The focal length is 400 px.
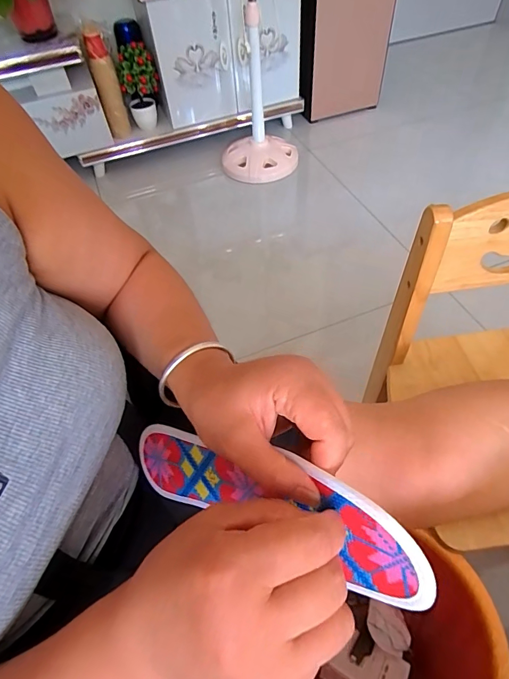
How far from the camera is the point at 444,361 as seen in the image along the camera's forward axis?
1.983 ft

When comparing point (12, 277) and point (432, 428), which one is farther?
point (432, 428)

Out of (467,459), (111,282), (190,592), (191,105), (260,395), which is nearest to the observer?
(190,592)

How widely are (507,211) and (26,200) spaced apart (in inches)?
17.86

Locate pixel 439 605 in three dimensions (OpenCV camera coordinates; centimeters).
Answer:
(24.5, 35.2, 52.4)

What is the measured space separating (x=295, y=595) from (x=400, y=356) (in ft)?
1.536

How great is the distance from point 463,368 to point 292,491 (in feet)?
1.573

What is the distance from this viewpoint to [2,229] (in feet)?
0.773

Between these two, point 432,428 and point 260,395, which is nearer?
point 260,395

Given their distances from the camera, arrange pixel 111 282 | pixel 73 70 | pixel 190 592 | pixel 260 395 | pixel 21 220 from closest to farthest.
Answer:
1. pixel 190 592
2. pixel 260 395
3. pixel 21 220
4. pixel 111 282
5. pixel 73 70

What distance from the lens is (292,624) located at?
0.528ft

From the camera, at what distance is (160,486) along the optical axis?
1.149 feet

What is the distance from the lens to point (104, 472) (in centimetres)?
32.8

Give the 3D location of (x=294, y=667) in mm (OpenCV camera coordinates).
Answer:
(16, 134, 162)

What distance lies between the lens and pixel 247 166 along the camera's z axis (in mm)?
1377

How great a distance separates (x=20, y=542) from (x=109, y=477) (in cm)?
10.2

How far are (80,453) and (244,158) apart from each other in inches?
52.74

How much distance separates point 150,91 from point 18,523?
1491 mm

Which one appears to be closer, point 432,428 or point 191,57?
point 432,428

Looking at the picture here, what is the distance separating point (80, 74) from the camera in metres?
1.231

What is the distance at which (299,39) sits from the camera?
1360 millimetres

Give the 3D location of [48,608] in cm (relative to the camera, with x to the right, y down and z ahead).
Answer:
(-14.9, 19.5, 28.7)

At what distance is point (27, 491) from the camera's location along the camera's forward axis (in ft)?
0.777
